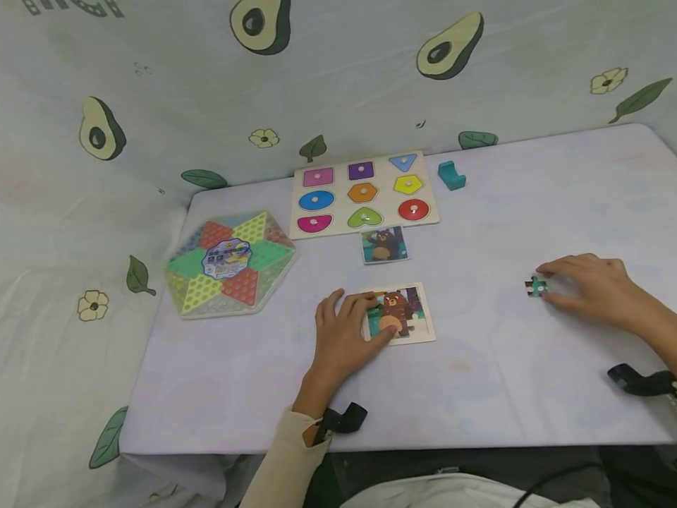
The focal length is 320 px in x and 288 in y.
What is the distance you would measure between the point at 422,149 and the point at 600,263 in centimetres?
42.0

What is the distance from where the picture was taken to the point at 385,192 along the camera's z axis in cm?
67.0

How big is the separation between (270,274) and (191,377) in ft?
0.755

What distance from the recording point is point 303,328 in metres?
0.545

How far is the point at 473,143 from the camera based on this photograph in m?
0.690

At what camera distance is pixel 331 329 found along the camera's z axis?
495 mm

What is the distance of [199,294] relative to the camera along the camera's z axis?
60.6 centimetres

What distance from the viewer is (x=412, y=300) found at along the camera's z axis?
0.531m

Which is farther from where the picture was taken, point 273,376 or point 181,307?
point 181,307

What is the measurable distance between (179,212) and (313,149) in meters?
0.352

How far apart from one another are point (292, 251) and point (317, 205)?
0.438 feet

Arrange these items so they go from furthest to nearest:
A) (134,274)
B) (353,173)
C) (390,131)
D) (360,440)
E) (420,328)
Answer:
(353,173) → (390,131) → (134,274) → (420,328) → (360,440)

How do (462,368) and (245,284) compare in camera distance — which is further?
(245,284)

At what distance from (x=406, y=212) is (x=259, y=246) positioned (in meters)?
0.301

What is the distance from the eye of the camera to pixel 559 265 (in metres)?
0.464

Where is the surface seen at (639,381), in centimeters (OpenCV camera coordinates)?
(35.9, 16.9, 38.2)

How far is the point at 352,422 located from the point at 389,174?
0.522m

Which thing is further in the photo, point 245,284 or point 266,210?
point 266,210

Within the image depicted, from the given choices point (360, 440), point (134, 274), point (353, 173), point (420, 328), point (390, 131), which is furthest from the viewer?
point (353, 173)

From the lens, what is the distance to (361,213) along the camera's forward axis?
0.650 metres

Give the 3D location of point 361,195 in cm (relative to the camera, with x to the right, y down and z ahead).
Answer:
(4.9, -13.6, 67.5)

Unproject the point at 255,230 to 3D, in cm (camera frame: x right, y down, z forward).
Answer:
(-17.4, -5.4, 67.4)

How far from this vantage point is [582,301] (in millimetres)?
423
